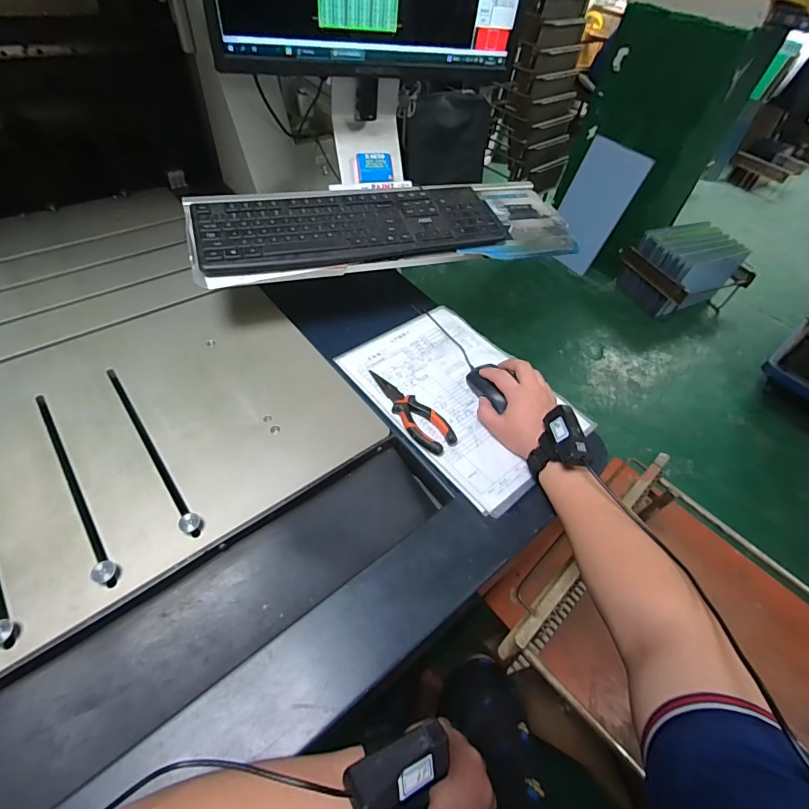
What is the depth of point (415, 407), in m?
0.55
